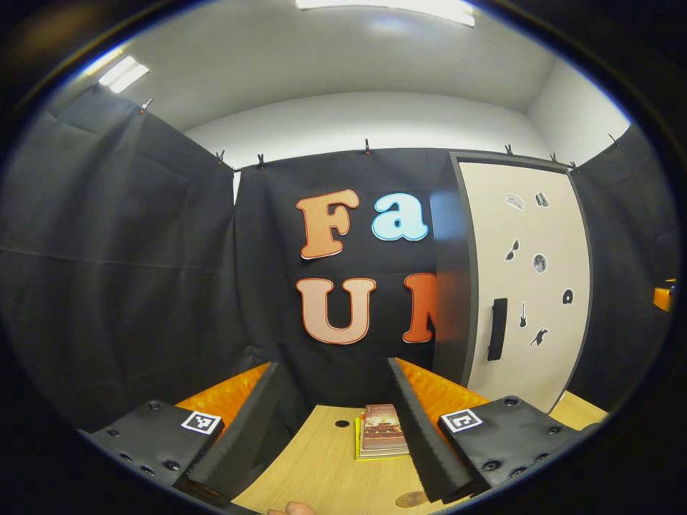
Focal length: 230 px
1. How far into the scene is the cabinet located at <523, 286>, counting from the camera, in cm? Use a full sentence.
The cabinet located at <523, 286> appears at a camera distance of 35.2 cm.
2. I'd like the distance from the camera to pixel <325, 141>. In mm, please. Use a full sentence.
The camera is separated from pixel <325, 141> by 1309 mm.
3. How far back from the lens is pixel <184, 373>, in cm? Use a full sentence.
The camera sees pixel <184, 373> at a depth of 52.6 cm.
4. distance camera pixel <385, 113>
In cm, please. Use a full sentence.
The z-distance from the camera to pixel <385, 113> is 133.0 cm.
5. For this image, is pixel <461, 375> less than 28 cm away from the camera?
no
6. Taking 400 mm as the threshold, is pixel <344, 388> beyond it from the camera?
yes
